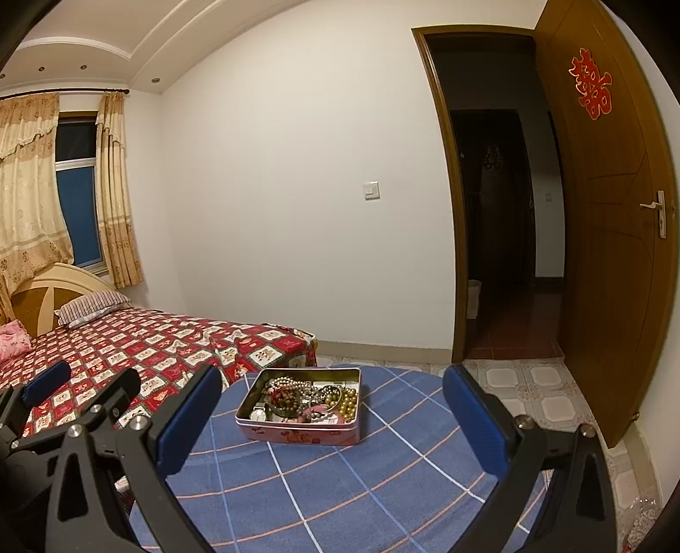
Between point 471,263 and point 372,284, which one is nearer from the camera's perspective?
point 372,284

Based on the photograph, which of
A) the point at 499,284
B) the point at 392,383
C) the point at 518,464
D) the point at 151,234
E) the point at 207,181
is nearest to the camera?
the point at 518,464

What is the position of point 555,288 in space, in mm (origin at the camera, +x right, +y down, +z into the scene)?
(2579, 96, 2384)

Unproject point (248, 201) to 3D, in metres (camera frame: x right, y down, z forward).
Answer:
(-0.648, -0.542, 1.754)

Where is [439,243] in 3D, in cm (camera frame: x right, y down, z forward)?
(54.1, -18.3, 136.8)

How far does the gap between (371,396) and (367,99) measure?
151.1 cm

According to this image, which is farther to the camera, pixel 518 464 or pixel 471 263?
pixel 471 263

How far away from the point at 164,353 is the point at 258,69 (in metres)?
1.959

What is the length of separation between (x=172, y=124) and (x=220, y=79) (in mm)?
708

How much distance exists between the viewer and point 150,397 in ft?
1.457

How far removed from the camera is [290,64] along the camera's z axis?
1.374 m

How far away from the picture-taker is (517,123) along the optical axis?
213.0 cm

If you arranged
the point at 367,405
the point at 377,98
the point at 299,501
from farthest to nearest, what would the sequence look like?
the point at 377,98 → the point at 367,405 → the point at 299,501

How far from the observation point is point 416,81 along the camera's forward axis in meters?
1.154

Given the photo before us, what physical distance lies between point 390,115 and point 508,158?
1.944 meters

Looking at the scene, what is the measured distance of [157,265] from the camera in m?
2.087

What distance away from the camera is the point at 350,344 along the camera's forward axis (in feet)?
5.658

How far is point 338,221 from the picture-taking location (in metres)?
1.552

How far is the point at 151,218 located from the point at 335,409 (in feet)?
8.251

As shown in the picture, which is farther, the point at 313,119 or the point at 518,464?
the point at 313,119

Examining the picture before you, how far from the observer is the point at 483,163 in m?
2.444

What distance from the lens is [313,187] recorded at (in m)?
1.557

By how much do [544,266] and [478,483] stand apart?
10.404 feet
